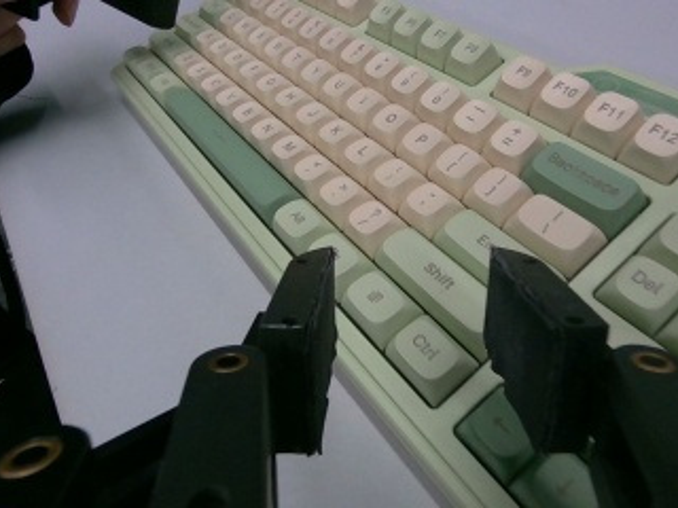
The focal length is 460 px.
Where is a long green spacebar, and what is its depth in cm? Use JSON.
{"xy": [265, 189], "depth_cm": 18.4}
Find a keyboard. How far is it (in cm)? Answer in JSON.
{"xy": [371, 134], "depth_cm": 19.5}
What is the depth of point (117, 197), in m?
0.248
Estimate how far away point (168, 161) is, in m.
0.253
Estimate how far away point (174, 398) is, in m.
0.171
